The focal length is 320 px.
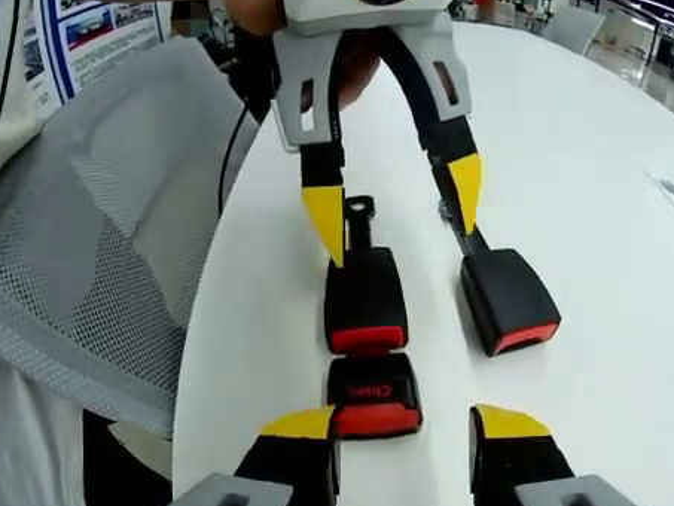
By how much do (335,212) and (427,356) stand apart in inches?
4.31

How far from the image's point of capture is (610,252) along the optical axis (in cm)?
21.6

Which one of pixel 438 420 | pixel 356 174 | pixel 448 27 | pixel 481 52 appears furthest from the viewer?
pixel 481 52

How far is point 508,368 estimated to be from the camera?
0.569 ft

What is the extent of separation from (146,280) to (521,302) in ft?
0.928

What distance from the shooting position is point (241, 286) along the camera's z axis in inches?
9.92

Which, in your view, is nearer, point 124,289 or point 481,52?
point 124,289

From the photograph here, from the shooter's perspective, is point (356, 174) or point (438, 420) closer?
point (438, 420)

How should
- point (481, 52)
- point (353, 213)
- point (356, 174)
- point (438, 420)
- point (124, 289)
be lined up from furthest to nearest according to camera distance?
1. point (481, 52)
2. point (356, 174)
3. point (353, 213)
4. point (124, 289)
5. point (438, 420)

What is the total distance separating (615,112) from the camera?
0.418 meters

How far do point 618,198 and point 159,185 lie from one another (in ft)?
1.650

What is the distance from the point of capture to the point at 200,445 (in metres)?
0.166

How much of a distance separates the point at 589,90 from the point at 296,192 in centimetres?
72.9

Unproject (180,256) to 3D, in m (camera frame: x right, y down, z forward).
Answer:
(-0.151, 0.001, 0.277)

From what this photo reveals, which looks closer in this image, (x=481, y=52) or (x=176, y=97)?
(x=176, y=97)

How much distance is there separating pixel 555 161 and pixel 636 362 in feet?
0.852

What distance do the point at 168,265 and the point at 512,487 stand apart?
0.290m

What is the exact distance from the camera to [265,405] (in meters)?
0.182

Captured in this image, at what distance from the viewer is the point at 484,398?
164mm

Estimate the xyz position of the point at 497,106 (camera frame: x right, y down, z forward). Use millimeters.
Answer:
(243, -240, 415)

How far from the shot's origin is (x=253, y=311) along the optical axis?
23.3 cm

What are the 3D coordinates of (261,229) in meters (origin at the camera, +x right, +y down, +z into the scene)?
(-0.073, -0.022, 0.295)

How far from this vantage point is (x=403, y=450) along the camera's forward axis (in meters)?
0.152
